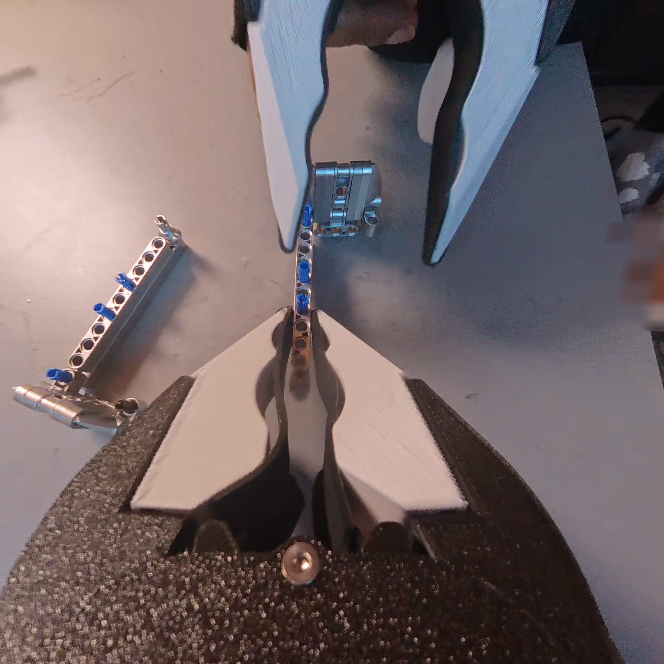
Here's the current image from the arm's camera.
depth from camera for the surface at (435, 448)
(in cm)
7.7 cm.
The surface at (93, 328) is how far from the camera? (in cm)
14.3 cm.
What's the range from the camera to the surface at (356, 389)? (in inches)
3.7 in.
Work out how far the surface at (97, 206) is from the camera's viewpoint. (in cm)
17.8 cm.
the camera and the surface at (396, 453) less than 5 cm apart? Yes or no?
No.
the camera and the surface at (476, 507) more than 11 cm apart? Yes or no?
No.
